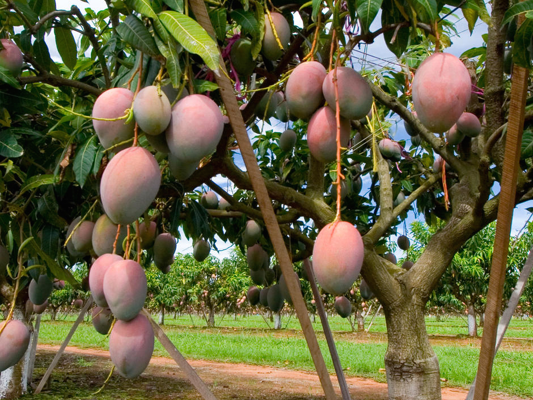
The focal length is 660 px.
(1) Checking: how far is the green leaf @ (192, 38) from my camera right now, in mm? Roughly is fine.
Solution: 1136
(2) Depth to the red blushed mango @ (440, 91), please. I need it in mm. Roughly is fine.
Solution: 1153
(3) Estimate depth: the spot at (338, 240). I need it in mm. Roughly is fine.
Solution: 1212
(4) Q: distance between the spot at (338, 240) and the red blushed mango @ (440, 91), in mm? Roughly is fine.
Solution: 320
